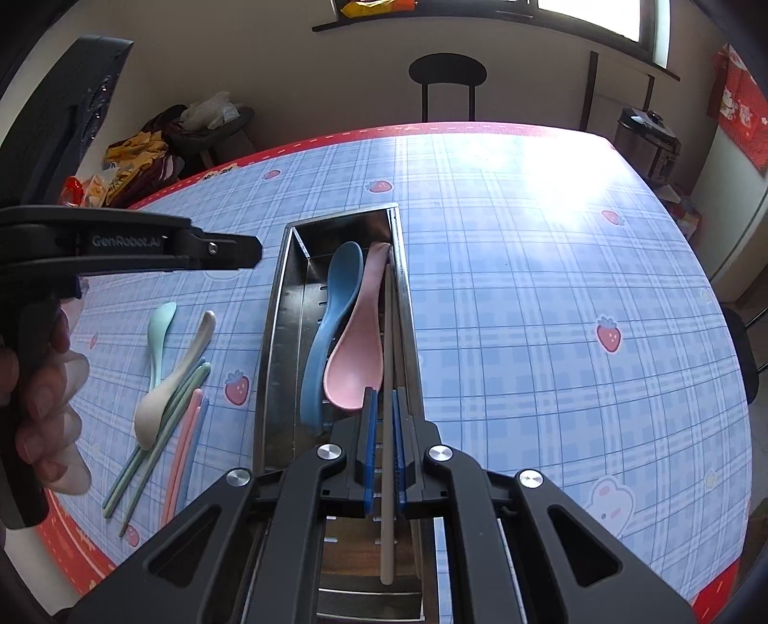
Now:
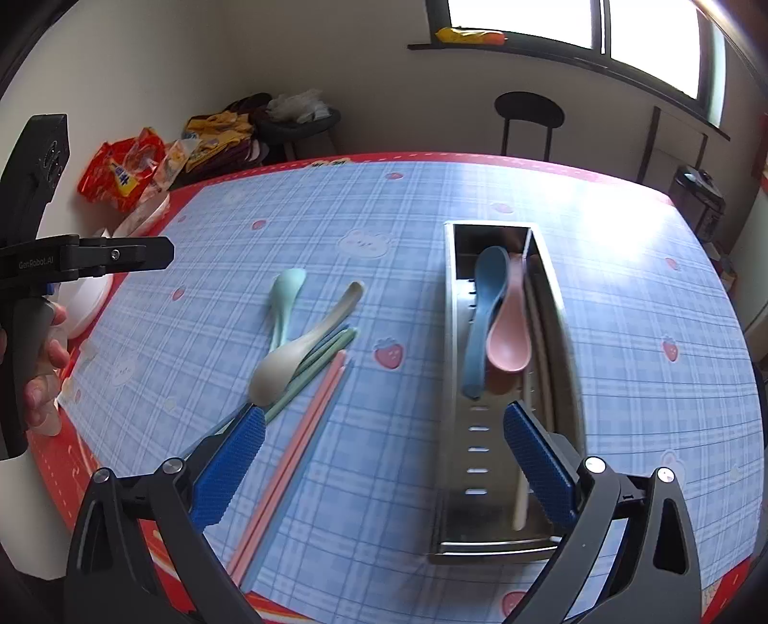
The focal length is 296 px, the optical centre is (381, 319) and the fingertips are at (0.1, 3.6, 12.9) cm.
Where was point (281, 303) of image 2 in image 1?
[153, 343]
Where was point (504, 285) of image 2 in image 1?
[356, 290]
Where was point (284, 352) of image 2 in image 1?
[153, 395]
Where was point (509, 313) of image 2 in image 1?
[358, 326]
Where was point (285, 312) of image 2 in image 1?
[157, 352]
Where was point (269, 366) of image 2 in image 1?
[142, 413]
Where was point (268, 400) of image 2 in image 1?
[149, 443]
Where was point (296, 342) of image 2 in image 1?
[162, 384]
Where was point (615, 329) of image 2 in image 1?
[520, 321]
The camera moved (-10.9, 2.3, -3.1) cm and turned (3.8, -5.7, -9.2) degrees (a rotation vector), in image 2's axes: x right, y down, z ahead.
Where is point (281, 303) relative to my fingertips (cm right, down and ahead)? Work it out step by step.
Same point in image 1: (153, 343)
Lens distortion: too large to triangulate
Depth ≈ 28.5 cm
Right of the camera ≈ -10.0 cm
Down from the camera ≈ -1.6 cm
From the fingertips = (right, down, depth) - fingertips = (-10.0, -1.6, 28.5) - (0.1, 3.6, 12.9) = (-10.1, -5.2, 15.6) cm
Between the fingers? no
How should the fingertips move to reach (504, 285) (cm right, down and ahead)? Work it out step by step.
Same point in image 1: (356, 290)
Lens distortion: too large to triangulate
Depth ≈ 24.6 cm
Right of the camera ≈ 11.0 cm
Down from the camera ≈ -3.0 cm
From the fingertips = (right, down, depth) - fingertips = (11.0, -3.0, 24.6) - (0.1, 3.6, 12.9) = (10.9, -6.6, 11.7) cm
Between the fingers? no
